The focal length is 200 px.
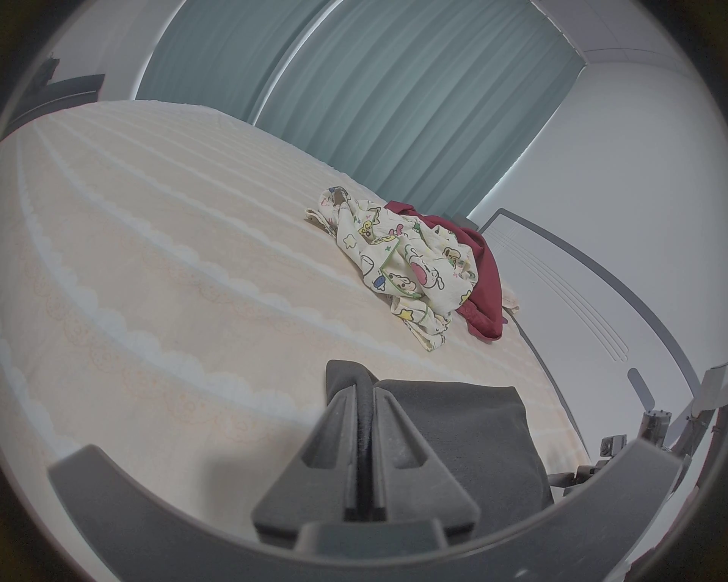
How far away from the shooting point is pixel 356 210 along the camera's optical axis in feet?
1.08

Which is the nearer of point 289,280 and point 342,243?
point 289,280

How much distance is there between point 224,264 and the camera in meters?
0.14

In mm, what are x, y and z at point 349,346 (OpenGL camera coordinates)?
(-12, -47, -164)

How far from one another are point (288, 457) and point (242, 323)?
8.9cm

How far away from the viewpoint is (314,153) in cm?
119.6

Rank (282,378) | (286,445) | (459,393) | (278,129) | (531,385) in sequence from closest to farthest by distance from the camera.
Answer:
(286,445) → (282,378) → (459,393) → (531,385) → (278,129)

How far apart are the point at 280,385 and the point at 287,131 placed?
161.1 cm

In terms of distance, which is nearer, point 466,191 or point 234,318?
point 234,318

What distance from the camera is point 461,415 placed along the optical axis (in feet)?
0.50

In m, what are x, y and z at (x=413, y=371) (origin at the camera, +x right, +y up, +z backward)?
(0.050, -0.080, -0.186)

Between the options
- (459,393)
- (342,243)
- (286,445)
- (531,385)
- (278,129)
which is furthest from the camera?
(278,129)

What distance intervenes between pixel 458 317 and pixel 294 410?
1.245 feet

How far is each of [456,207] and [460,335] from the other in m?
1.50

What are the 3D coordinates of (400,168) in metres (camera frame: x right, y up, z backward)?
(0.270, 0.890, -1.266)

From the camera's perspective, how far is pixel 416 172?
128.7 cm

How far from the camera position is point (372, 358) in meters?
0.17

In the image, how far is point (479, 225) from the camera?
1.26 metres

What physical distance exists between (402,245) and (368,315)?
0.10m

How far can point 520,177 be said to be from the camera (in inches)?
40.96

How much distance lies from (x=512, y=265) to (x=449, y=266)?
3.010ft

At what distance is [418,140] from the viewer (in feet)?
3.75

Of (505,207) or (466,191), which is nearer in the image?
(505,207)
